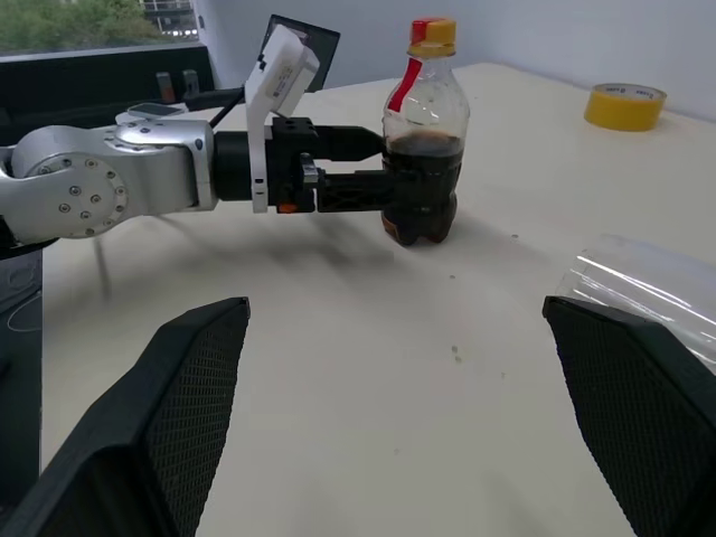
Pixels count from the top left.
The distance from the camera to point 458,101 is 30.5 centimetres.
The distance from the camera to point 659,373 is 6.6 centimetres.
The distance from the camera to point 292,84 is 27.3 centimetres.
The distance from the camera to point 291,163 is 30.1 centimetres.
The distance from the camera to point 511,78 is 79.8 centimetres.
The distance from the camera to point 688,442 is 6.0 centimetres.
